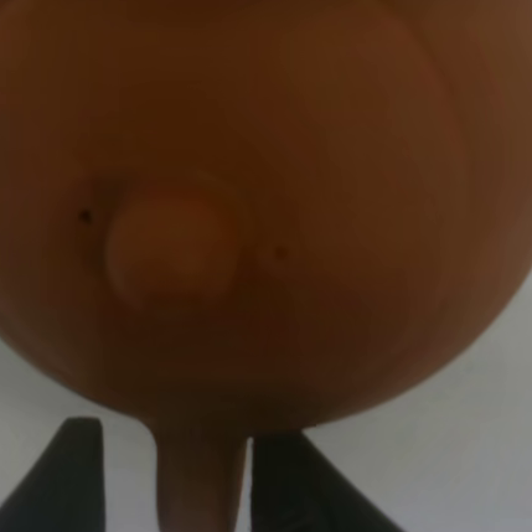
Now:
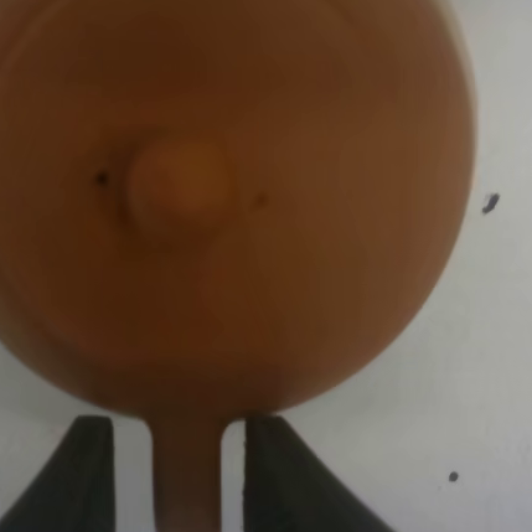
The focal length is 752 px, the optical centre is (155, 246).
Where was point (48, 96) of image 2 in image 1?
[94, 110]
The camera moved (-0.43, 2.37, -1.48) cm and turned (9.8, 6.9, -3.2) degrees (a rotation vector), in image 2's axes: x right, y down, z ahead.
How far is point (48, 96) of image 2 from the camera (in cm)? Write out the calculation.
In image 1: (94, 110)
Lens distortion: small
Corrected for the turn = (94, 110) rotated by (-9.8, -6.9, 3.2) degrees = (7, 233)
Parallax in y = 233 - 96 = 137 px
Pixels from centre = 233 - 246 = -13 px
Depth = (focal length * move down - pixels from centre * move ahead) / parallax = (752 * 2.37 - (-13) * (-1.48)) / 137 = (1782.24 - 19.24) / 137 = 1763 / 137 = 12.9 cm
